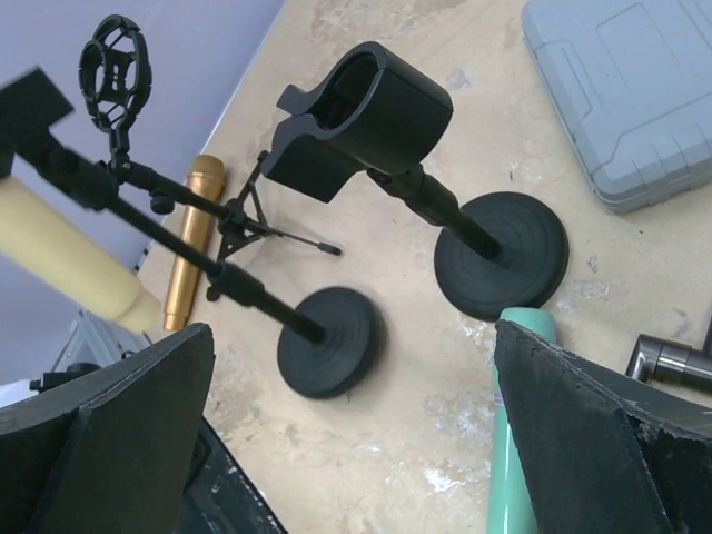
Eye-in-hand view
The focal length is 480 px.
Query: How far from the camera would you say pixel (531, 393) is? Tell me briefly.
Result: In this image, the depth of pixel (531, 393) is roughly 120 mm.
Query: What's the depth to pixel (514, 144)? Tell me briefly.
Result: Looking through the camera, pixel (514, 144) is about 423 mm away.
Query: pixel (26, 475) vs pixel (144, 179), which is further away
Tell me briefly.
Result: Of pixel (26, 475) and pixel (144, 179), the more distant from the viewpoint is pixel (144, 179).
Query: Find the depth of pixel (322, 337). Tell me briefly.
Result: The camera sees pixel (322, 337) at a depth of 446 mm.
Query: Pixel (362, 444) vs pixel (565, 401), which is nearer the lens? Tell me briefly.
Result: Pixel (362, 444) and pixel (565, 401) differ in depth, and the closer of them is pixel (565, 401).
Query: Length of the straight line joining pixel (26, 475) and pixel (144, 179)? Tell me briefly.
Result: The Euclidean distance from pixel (26, 475) to pixel (144, 179) measures 413 mm.
